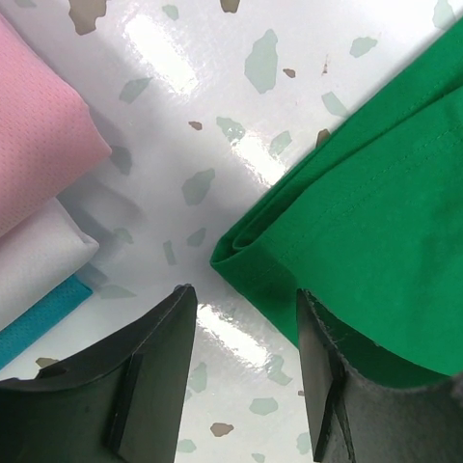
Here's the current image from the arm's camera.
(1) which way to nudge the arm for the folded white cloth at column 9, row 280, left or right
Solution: left
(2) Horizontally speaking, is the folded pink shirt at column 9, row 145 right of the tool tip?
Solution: no
